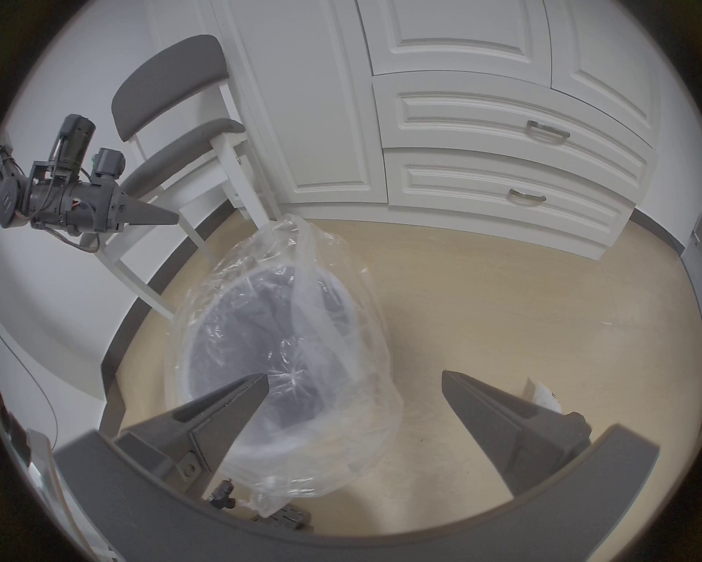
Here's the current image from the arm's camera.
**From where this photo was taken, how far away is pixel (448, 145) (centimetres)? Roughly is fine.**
36 centimetres

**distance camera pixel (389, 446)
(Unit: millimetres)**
268 millimetres

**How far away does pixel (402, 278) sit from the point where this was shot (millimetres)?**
493 millimetres

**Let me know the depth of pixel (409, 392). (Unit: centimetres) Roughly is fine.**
32 centimetres

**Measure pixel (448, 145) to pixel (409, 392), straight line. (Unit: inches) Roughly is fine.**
22 inches

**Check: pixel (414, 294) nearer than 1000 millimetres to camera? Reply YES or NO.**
YES

